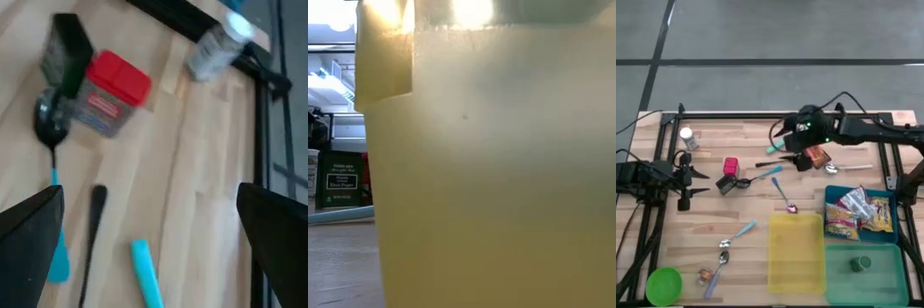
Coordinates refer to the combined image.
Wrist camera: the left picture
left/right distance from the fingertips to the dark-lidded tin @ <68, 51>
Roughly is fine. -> 7cm to the left
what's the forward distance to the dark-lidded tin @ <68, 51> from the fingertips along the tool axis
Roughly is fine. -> 20cm
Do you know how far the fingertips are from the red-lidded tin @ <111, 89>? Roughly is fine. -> 19cm
